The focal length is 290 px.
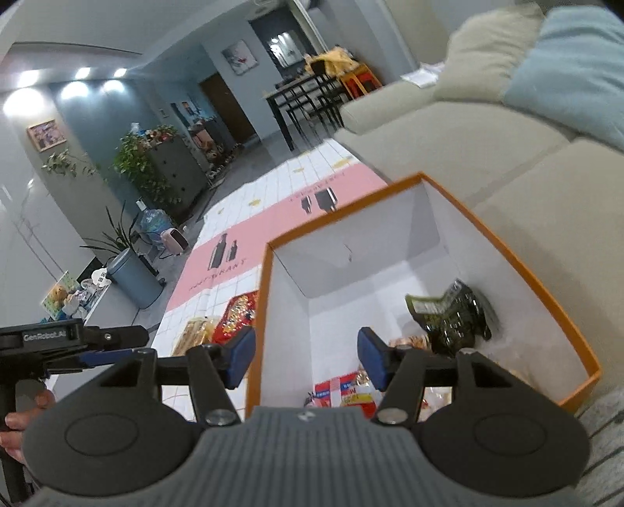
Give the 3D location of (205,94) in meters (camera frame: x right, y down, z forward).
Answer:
(-1.836, -2.994, 4.392)

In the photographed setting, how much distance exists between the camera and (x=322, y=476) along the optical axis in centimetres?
3.9

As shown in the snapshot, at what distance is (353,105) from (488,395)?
48.15 inches

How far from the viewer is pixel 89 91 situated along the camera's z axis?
7.154ft

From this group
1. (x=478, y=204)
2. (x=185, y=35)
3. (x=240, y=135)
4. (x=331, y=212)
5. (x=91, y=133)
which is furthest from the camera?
(x=240, y=135)

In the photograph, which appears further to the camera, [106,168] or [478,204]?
[106,168]

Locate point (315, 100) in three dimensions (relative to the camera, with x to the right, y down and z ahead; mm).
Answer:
(95, -2214, 3586)

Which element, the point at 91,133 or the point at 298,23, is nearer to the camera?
the point at 91,133

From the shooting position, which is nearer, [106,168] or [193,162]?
[106,168]

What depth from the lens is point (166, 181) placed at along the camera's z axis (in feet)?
9.119

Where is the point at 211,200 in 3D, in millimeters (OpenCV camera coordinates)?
(-1092, -699, 3147)

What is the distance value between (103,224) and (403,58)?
2876mm

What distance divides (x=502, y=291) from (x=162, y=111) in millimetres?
4923

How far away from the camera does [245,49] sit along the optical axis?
3732 millimetres

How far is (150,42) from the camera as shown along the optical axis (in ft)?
9.000

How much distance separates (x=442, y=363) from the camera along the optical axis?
0.081 m

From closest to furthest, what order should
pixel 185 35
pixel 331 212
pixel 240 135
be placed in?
pixel 331 212
pixel 185 35
pixel 240 135

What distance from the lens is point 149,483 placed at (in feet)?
0.108

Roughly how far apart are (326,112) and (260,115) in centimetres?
143.1

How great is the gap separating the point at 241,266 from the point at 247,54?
15.464 feet

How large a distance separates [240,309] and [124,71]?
4.362 m

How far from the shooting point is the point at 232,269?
0.599 metres

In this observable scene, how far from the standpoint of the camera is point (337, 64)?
241.6 cm
